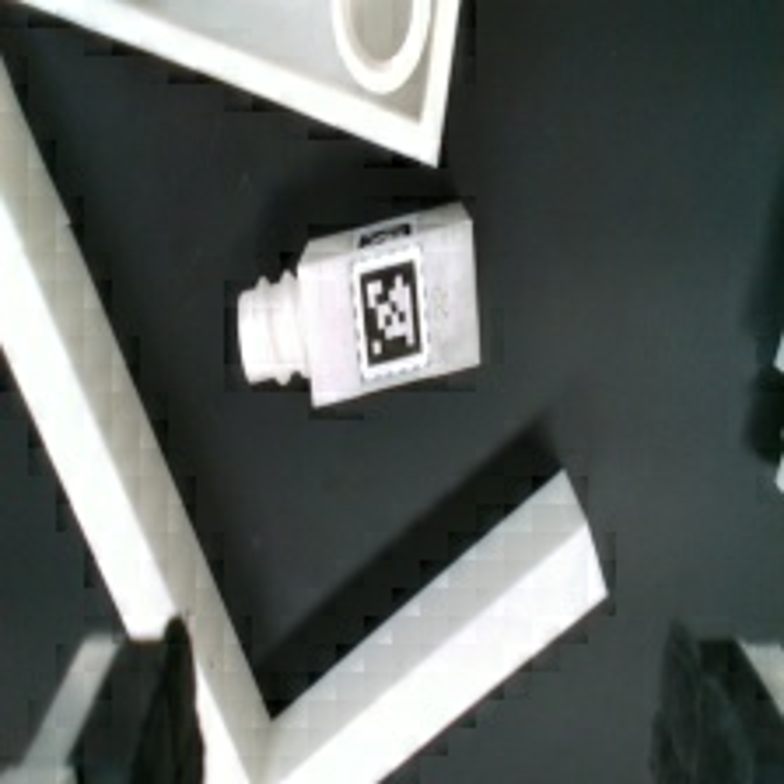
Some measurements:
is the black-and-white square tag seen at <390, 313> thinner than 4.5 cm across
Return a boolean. true
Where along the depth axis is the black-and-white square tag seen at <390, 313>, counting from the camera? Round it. 20 cm from the camera.
